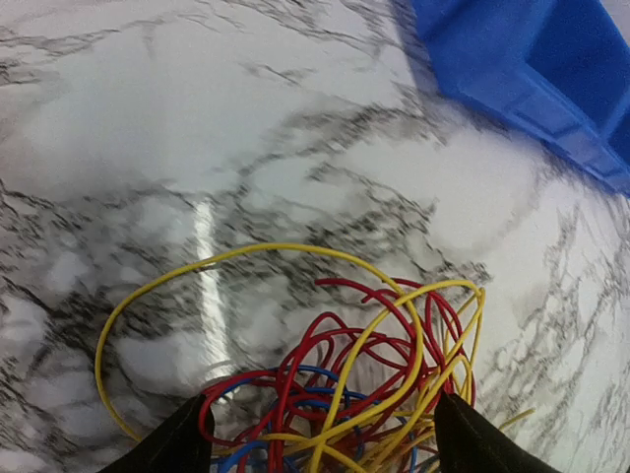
**Question:** To point the jaws dead-on at the blue bin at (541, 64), how much should they move horizontally and vertically in the gripper's frame, in centimetres?
**Answer:** right: 19.7; up: 14.0

**Question:** how far till the fingertips are even with the blue bin
Use centimetres.
**Answer:** 20.8

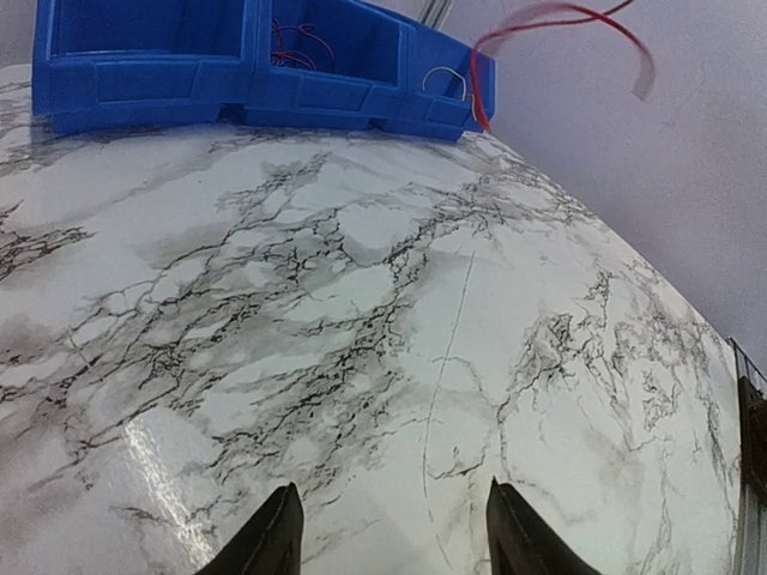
**Question:** To point the jaws dead-on at the blue bin at (348, 92), how much should they move horizontally and vertically in the gripper's frame, in centimetres?
**Answer:** left: 3.8; up: 11.3

**Question:** how far till the fingertips are even with the blue bin at (348, 92)
Use centimetres.
**Answer:** 29.0

